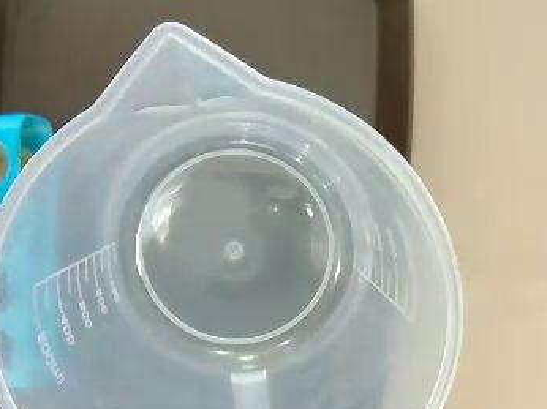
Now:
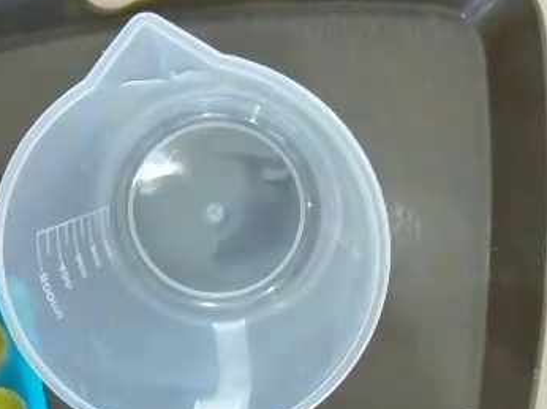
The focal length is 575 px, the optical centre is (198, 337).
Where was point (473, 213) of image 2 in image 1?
[361, 110]
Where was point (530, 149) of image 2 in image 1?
[398, 65]
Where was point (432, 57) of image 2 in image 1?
[338, 10]
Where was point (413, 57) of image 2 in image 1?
[325, 9]
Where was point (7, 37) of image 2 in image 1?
out of view
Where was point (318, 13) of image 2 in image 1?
out of view
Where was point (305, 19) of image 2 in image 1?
out of view
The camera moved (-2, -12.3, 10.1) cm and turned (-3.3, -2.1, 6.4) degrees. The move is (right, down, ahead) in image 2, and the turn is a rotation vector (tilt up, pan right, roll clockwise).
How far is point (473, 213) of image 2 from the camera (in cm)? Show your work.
In image 1: (361, 110)
Lens distortion: too large to triangulate
Depth ≈ 22.6 cm
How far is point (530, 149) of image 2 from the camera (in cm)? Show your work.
In image 1: (398, 65)
Lens distortion: too large to triangulate
Depth ≈ 19.7 cm
